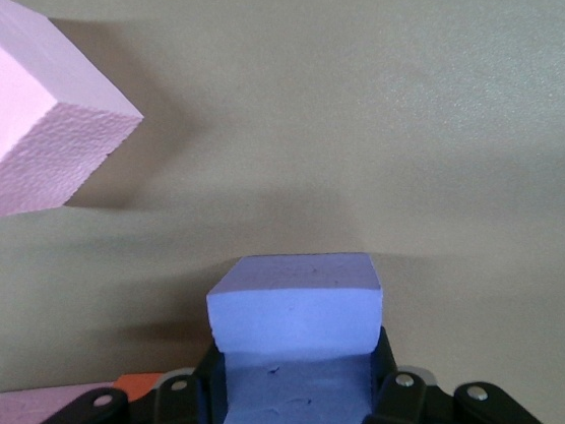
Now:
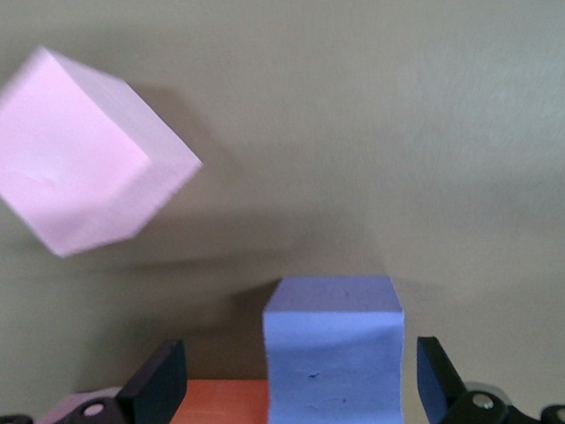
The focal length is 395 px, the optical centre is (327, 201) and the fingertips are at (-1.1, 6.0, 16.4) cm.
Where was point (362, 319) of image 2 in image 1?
[330, 297]
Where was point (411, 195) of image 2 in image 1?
[394, 159]
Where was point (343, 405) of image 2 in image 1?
[309, 407]
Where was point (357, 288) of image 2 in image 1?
[328, 265]
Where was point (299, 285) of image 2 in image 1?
[259, 263]
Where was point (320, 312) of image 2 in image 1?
[278, 289]
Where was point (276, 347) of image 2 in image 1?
[227, 336]
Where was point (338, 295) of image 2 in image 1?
[304, 272]
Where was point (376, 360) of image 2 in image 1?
[346, 349]
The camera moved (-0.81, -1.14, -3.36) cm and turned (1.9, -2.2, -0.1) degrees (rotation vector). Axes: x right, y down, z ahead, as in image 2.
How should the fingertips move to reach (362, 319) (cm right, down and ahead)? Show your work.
In image 1: (330, 297)
Lens distortion: small
Without the rotation = (330, 297) rotated by (-1.9, 2.2, 0.1) degrees = (345, 311)
Disparity in x = 345 - 362 = -17 px
Pixels from centre = 345 - 327 = 18 px
Depth = (focal length * move right - pixels from centre * move ahead) / disparity = (395 * (-0.81) - 18 * (-3.36)) / (-17) = (-319.95 - (-60.48)) / (-17) = -259.47 / (-17) = 15.3 cm
Right of the camera = (x - centre x) * depth / focal length = (362 - 327) * 15.3 / 395 = 1.4 cm
Down from the camera = (y - centre y) * depth / focal length = (319 - 201) * 15.3 / 395 = 4.6 cm
Offset = (right, down, depth) - fingertips = (1.4, 4.6, 15.3) - (-1.1, 6.0, 16.4) = (2.5, -1.4, -1.1) cm
Between the fingers? maybe
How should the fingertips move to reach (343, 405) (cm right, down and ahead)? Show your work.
In image 1: (309, 407)
Lens distortion: small
Without the rotation = (309, 407) rotated by (-1.9, 2.2, 0.1) degrees = (324, 424)
Disparity in x = 324 - 343 = -19 px
Pixels from centre = 324 - 327 = -3 px
Depth = (focal length * move right - pixels from centre * move ahead) / disparity = (395 * (-0.81) - (-3) * (-3.36)) / (-19) = (-319.95 - 10.08) / (-19) = -330.03 / (-19) = 17.4 cm
Right of the camera = (x - centre x) * depth / focal length = (343 - 327) * 17.4 / 395 = 0.7 cm
Down from the camera = (y - centre y) * depth / focal length = (405 - 201) * 17.4 / 395 = 9.0 cm
Offset = (right, down, depth) - fingertips = (0.7, 9.0, 17.4) - (-1.1, 6.0, 16.4) = (1.8, 3.0, 1.0) cm
Between the fingers? no
